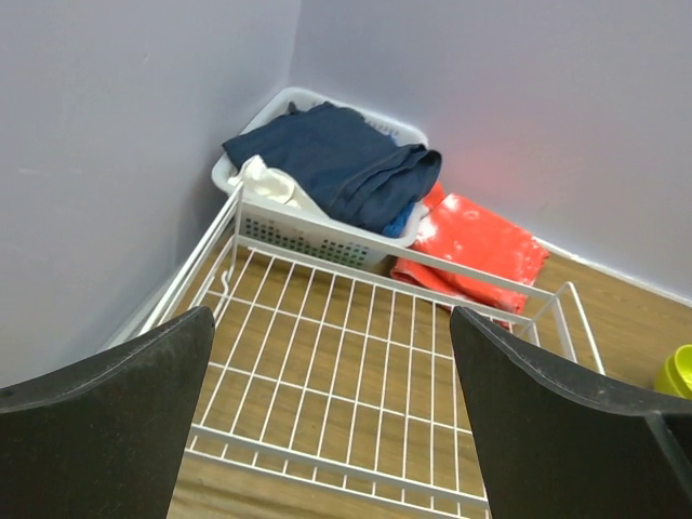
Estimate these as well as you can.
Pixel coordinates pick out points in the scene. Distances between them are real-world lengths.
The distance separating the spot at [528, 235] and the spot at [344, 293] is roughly 35.5 cm.
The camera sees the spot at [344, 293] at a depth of 57.4 cm.
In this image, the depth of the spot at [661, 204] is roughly 71.6 cm.
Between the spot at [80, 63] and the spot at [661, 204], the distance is 83.8 cm.
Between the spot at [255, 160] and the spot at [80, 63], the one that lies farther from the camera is the spot at [255, 160].
